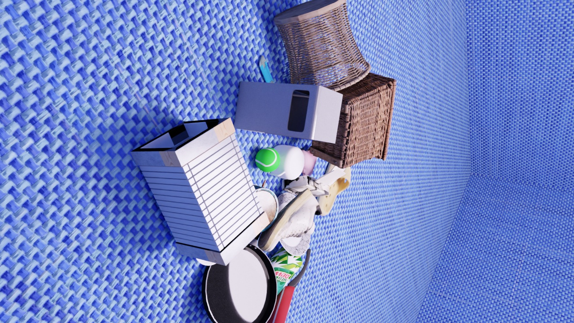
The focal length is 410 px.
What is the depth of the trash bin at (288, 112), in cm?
97.9
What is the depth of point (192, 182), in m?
0.76
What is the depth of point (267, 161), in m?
1.05
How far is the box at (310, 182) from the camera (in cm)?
122.0
